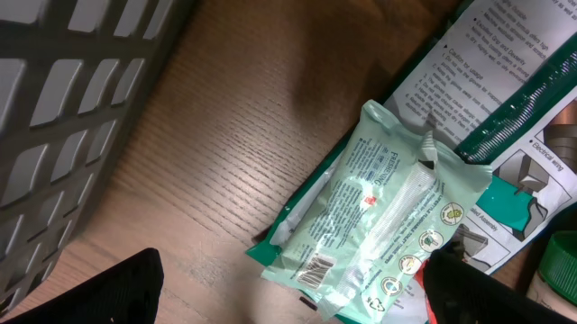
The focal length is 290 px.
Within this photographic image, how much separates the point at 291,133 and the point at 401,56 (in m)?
0.082

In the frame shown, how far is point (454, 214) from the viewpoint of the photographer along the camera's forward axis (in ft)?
0.514

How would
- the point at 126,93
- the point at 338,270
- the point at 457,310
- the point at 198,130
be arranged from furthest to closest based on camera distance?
the point at 198,130, the point at 338,270, the point at 126,93, the point at 457,310

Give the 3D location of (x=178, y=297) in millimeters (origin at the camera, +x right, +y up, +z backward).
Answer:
(-95, -113, -244)

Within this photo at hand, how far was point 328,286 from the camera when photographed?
0.599ft

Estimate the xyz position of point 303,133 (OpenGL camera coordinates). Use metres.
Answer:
(0.008, 0.019, -0.193)

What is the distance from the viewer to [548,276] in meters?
0.176

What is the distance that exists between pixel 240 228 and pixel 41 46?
16.2 centimetres

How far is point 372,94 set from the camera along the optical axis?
0.181 metres

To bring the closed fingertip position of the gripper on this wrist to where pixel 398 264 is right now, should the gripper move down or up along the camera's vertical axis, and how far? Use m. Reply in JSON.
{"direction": "down", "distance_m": 0.026}

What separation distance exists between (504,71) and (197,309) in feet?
0.901

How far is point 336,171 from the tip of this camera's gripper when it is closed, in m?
0.081

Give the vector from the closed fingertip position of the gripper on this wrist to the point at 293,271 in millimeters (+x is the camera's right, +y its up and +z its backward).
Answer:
(3, -34, -88)

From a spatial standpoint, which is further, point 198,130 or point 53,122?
point 198,130

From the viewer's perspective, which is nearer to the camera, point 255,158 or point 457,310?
point 457,310

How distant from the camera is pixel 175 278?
0.239 m

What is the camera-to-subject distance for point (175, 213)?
0.223 meters

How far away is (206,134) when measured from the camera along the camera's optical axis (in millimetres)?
202

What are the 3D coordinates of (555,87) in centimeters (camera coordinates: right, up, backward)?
(14.1, 4.0, -15.4)

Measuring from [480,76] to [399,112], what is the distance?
4.7 centimetres

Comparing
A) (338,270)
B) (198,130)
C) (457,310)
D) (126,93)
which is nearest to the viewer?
(457,310)

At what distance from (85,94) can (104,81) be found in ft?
0.035

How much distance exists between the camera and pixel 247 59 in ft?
0.609

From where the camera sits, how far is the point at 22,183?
11.1 cm

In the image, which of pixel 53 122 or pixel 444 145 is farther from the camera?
pixel 444 145

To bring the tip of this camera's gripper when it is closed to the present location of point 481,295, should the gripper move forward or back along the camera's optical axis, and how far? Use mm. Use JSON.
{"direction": "back", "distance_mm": 27}

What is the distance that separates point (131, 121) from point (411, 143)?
0.177 meters
